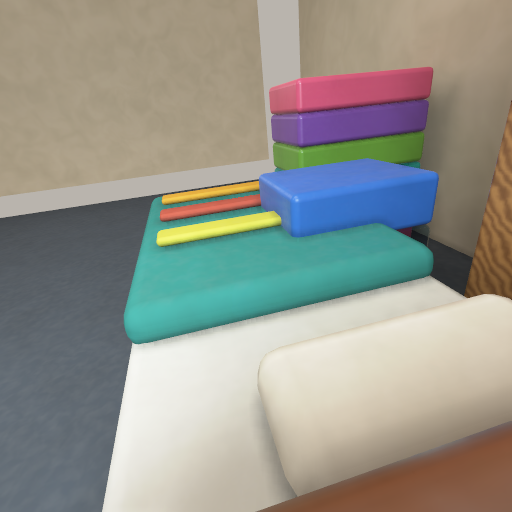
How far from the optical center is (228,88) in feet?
19.412

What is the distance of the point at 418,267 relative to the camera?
949 millimetres

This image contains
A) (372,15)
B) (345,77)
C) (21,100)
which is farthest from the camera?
(21,100)

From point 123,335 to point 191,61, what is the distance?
569.9cm

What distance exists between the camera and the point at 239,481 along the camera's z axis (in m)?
0.491

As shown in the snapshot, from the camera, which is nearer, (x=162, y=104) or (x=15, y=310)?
(x=15, y=310)

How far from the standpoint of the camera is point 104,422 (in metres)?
1.136

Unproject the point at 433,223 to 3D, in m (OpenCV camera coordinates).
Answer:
(1.317, -0.241, 2.234)

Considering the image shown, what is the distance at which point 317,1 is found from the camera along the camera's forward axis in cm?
319.1

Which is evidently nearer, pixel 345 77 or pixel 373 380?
pixel 373 380

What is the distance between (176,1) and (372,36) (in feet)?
14.455

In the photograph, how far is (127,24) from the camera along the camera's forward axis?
515.3 cm

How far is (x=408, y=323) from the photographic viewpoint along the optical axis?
0.600m

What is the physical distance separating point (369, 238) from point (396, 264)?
155 mm

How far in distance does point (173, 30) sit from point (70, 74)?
1.957 meters

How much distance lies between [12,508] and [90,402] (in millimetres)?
364

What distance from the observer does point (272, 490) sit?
1.559ft

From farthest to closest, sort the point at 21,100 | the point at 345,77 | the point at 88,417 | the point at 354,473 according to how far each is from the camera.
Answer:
the point at 21,100
the point at 345,77
the point at 88,417
the point at 354,473

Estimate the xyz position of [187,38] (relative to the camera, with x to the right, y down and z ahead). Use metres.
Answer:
(-1.237, -3.927, 5.436)

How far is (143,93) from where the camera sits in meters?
5.607

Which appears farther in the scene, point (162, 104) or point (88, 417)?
point (162, 104)

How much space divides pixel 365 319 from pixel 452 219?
5.511 feet

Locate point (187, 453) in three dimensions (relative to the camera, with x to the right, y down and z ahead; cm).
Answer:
(-12.3, 35.4, 54.0)
